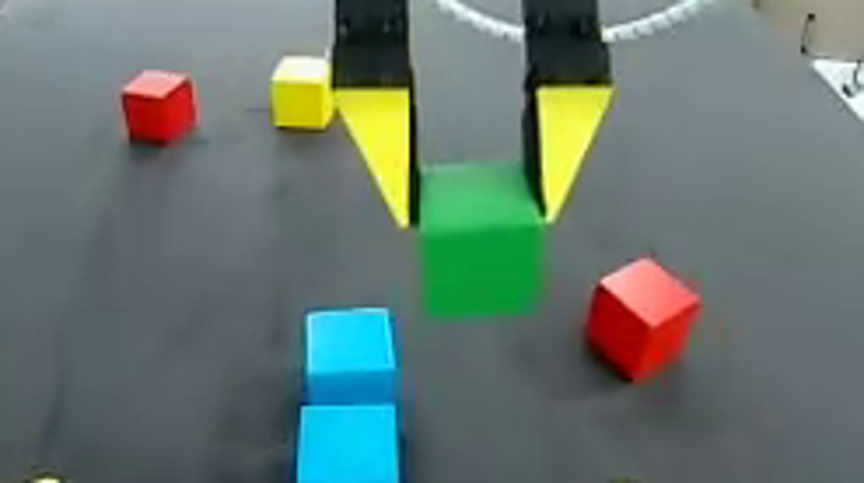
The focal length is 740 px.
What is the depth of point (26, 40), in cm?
56.5
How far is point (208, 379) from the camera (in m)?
0.279
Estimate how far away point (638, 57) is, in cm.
47.7
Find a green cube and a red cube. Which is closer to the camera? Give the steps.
Green cube: at (480, 211), depth ~ 18.3 cm
Red cube: at (641, 313), depth ~ 25.1 cm
Comparison: 18.3 < 25.1
Closer: green cube
